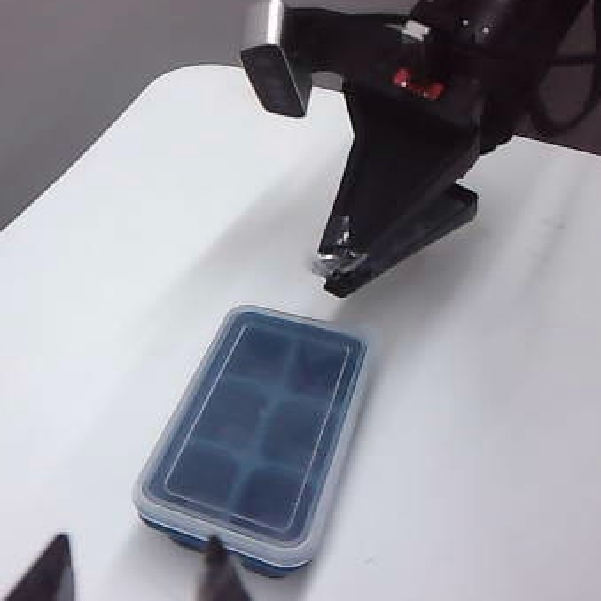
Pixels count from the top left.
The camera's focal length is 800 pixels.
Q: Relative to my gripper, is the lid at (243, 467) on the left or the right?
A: right
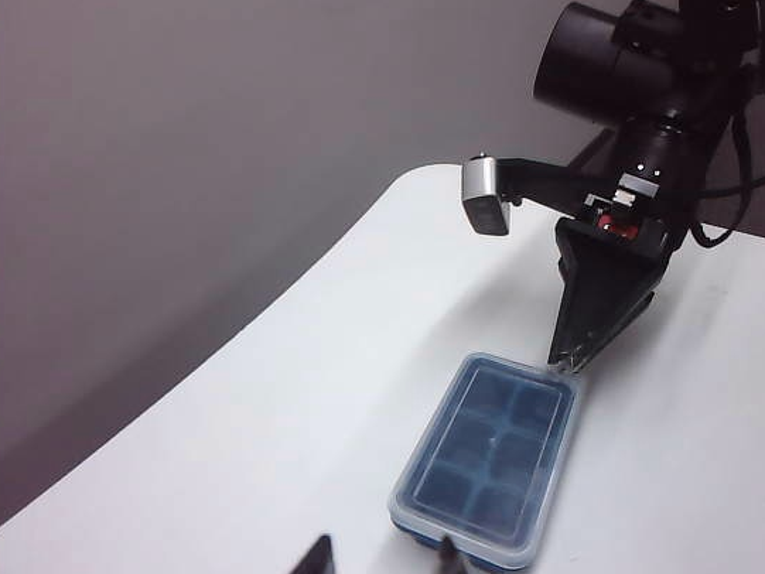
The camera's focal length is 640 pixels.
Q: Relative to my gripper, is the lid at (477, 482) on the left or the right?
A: right
